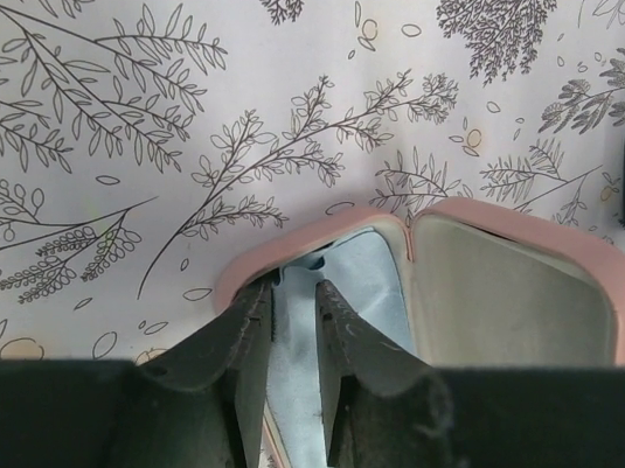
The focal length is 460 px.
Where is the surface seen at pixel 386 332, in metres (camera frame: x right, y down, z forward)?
(0.028, 0.038, 0.177)

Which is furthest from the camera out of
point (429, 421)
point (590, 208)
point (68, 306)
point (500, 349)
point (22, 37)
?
point (590, 208)

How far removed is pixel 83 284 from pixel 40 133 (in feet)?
0.138

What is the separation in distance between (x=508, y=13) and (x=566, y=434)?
0.175 m

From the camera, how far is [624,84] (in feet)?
0.707

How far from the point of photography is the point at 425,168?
172 mm

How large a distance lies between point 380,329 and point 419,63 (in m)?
0.097

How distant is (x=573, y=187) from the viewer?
0.222 meters

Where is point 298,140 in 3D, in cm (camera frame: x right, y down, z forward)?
(-0.4, -2.9, 14.3)

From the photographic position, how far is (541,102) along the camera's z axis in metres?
0.191

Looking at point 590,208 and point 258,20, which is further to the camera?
point 590,208

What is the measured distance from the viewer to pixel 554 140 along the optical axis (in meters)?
0.204

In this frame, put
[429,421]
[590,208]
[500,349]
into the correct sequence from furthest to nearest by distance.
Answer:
[590,208] > [500,349] > [429,421]

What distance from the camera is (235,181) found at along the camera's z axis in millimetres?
137

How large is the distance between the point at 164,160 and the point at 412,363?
85 mm

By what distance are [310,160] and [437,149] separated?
54mm

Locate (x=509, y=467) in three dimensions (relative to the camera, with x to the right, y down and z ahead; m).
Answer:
(0.013, 0.015, 0.030)

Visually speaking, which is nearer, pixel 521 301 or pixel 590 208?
pixel 521 301

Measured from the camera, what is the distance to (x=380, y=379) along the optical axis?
0.229 feet

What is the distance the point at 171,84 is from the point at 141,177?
0.086 feet

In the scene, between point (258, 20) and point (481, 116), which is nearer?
point (258, 20)

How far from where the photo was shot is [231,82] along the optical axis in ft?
0.416

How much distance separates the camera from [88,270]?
124mm
